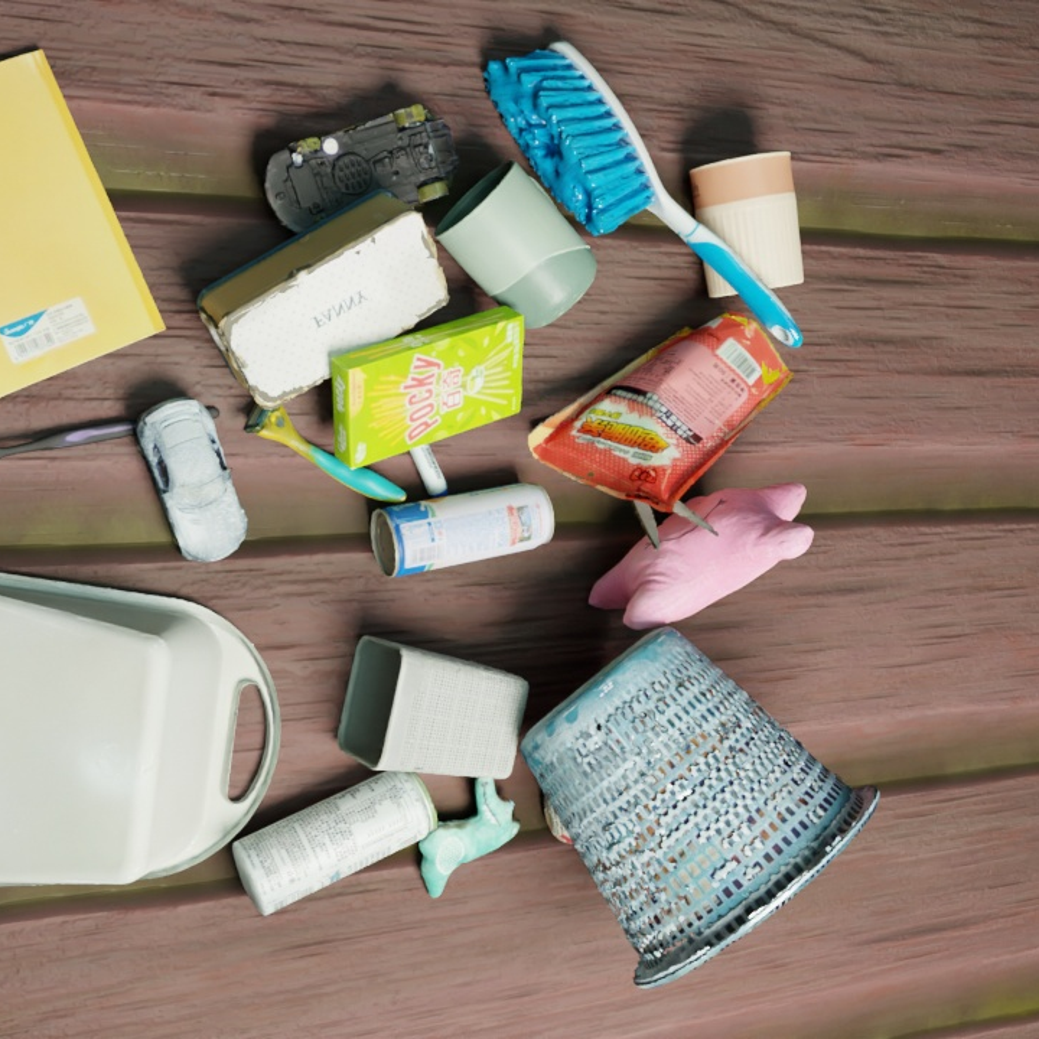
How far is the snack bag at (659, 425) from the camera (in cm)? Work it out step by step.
Endpoints: (551, 468), (761, 326)
True size ≈ 19.9 cm
Apparent size = √((761 - 551)² + (468 - 326)²) = 254 px
Focal length ≈ 1320 px
Distance = focal length · true size / apparent size = 1320 · 19.9 / 254 = 103.4 cm
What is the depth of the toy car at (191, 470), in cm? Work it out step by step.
Endpoints: (168, 399), (218, 561)
True size ≈ 12.1 cm
Apparent size = √((218 - 168)² + (561 - 399)²) = 170 px
Distance = focal length · true size / apparent size = 1320 · 12.1 / 170 = 94.0 cm
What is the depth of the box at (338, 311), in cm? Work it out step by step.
Endpoints: (224, 358), (434, 238)
True size ≈ 17.3 cm
Apparent size = √((434 - 224)² + (358 - 238)²) = 242 px
Distance = focal length · true size / apparent size = 1320 · 17.3 / 242 = 94.4 cm
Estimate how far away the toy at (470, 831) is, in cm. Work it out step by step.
Endpoints: (420, 874), (512, 801)
True size ≈ 9.2 cm
Apparent size = √((512 - 420)² + (874 - 801)²) = 117 px
Distance = focal length · true size / apparent size = 1320 · 9.2 / 117 = 103.8 cm
